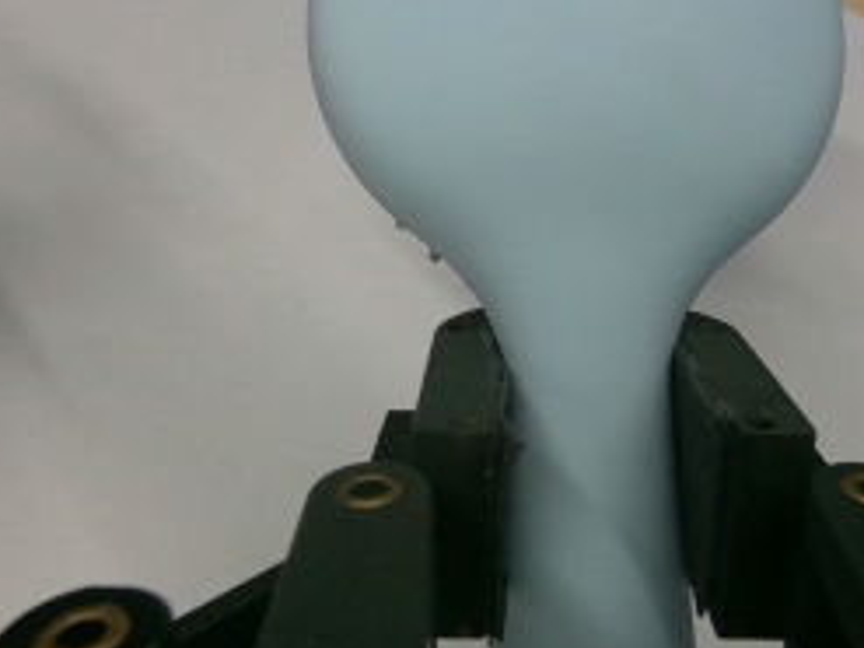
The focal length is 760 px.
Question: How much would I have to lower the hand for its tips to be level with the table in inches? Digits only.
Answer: 4.6

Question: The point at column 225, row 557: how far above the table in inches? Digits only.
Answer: 0.0

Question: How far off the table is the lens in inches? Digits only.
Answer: 8.3

